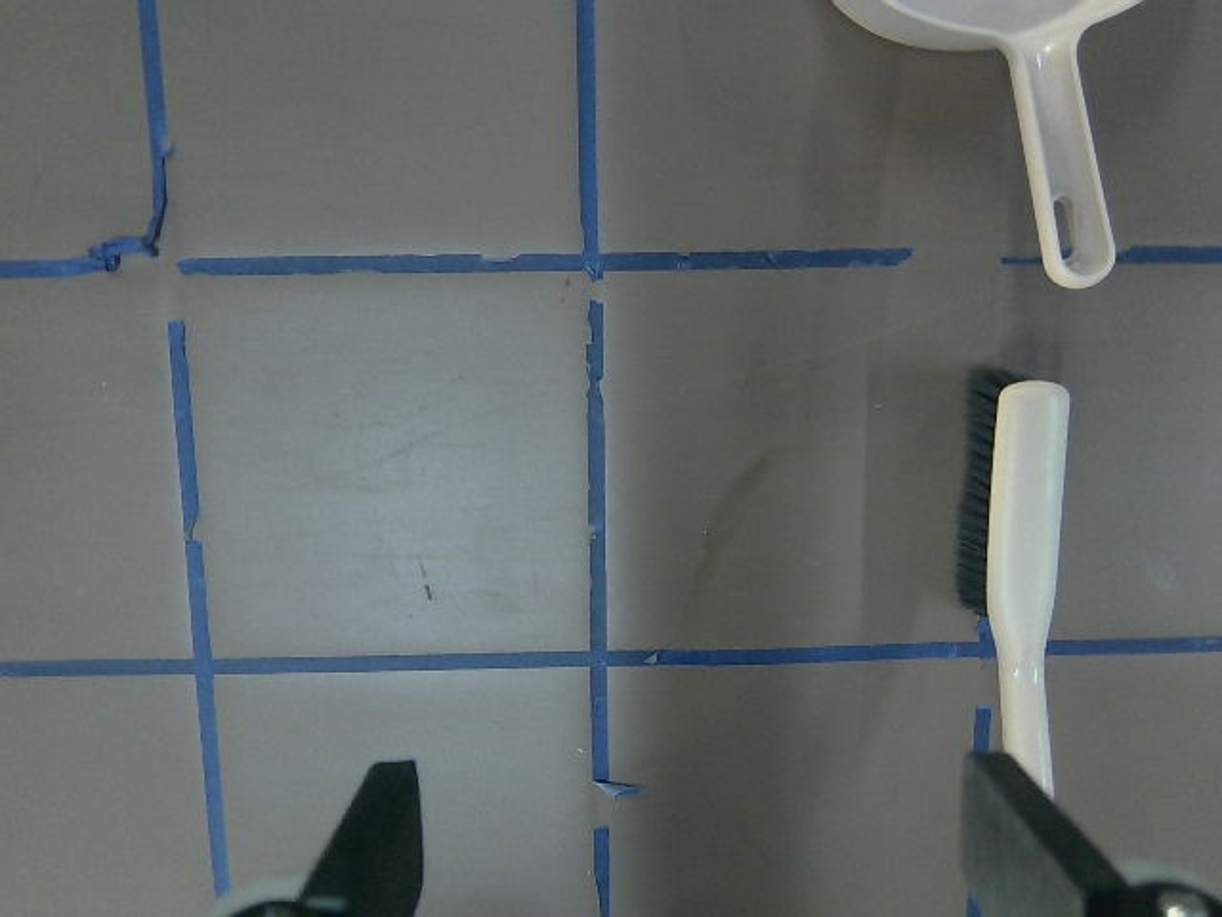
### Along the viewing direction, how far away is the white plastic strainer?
46.5 centimetres

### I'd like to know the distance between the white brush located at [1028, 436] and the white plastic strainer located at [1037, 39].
21.2 centimetres

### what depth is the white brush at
49.4 centimetres

